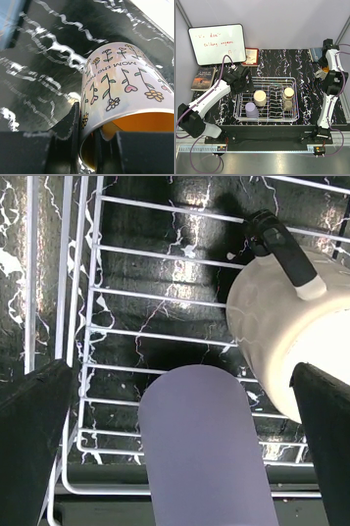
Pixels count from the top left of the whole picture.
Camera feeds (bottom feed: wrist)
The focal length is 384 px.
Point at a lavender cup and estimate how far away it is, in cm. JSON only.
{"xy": [208, 460], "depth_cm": 20.8}
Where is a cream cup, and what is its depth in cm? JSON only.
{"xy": [322, 339], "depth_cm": 18.8}
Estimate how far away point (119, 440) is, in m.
0.326
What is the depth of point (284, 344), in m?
0.187
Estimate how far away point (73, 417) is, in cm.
30.0
